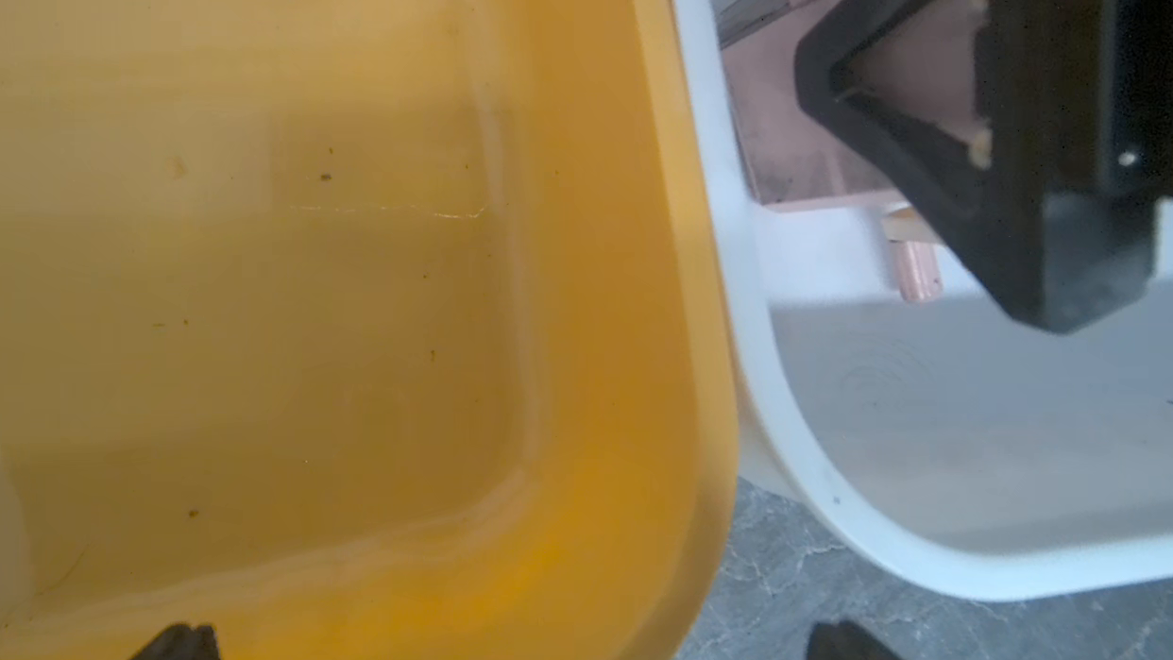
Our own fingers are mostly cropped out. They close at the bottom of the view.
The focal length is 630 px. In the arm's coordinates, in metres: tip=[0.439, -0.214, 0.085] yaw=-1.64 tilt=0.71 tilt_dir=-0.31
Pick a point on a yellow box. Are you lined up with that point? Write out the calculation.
Yellow box: at (99, 211)
Spot straight below the gripper: (454, 565)
Gap right in the image ≈ -0.093 m
Gap up in the image ≈ 0.084 m
Image right, in the arm's axes = (cos(yaw), sin(yaw)) = (cos(-1.64), sin(-1.64)) = (-0.069, -0.998)
Image up, in the arm's axes = (-sin(yaw), cos(yaw)) = (0.998, -0.069)
Move = gap right * image right + gap up * image up = -0.093 * (-0.069, -0.998) + 0.084 * (0.998, -0.069) = (0.090, 0.087) m
Target = tip + move = (0.439, -0.214) + (0.090, 0.087) = (0.529, -0.127) m
Length of the move = sqrt(0.090^2 + 0.087^2) = 0.125 m
Lined up (within 0.02 m)? 0.125 >= 0.02, so no
